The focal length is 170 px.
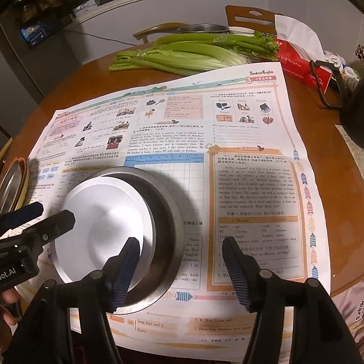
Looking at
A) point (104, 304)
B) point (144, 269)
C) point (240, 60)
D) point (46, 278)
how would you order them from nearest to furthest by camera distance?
1. point (104, 304)
2. point (144, 269)
3. point (46, 278)
4. point (240, 60)

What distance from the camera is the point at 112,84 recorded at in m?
0.357

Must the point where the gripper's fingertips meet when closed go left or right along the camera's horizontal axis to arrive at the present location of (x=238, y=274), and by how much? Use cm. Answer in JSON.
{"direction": "right", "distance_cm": 2.9}

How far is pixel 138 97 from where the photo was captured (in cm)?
29.9

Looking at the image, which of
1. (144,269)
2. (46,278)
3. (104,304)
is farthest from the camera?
(46,278)

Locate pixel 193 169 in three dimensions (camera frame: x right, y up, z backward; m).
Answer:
(0.014, 0.015, -0.206)

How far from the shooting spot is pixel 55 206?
21.2 centimetres

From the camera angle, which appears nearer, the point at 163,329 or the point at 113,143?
the point at 163,329

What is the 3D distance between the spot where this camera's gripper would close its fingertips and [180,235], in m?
0.029

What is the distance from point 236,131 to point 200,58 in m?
0.177

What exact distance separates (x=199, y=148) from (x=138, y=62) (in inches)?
12.66

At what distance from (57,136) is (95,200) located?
262 millimetres

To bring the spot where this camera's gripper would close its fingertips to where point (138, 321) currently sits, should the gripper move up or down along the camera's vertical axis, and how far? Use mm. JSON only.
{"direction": "down", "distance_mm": 100}

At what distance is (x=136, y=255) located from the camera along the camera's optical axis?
0.105 metres

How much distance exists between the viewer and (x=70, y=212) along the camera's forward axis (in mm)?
141

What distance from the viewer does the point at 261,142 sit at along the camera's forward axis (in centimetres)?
21.5

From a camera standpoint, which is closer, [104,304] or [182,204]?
[104,304]

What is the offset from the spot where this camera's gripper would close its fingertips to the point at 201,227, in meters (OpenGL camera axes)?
(0.019, 0.000, -0.049)

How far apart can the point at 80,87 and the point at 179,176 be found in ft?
1.544

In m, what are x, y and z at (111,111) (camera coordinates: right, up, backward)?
(-0.136, 0.138, -0.293)

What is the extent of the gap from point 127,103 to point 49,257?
29.8 cm

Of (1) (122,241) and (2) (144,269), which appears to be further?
(1) (122,241)

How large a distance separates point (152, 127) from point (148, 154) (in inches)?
1.95

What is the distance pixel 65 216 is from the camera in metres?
0.134

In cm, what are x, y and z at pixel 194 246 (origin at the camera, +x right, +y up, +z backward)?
(1.3, -6.6, -16.6)

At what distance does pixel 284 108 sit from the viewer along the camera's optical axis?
0.234m

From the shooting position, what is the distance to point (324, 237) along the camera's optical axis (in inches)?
5.72
